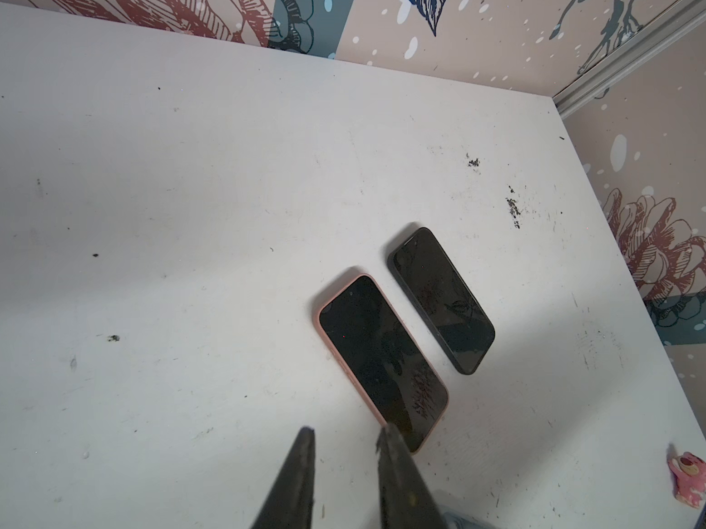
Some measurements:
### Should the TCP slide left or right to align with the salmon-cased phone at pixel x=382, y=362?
Right

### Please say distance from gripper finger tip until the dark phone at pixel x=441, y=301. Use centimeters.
Roughly 26.3 centimeters

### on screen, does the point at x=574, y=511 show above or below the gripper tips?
Below

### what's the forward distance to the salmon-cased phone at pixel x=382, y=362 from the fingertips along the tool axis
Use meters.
Roughly 0.151 meters

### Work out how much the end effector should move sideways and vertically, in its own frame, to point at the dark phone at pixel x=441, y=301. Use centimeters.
Right by 10.7 centimeters; down by 9.6 centimeters

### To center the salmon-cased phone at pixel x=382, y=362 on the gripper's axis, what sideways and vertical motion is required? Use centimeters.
Right by 3.5 centimeters; down by 11.3 centimeters

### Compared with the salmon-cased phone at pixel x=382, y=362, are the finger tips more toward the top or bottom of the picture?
Bottom

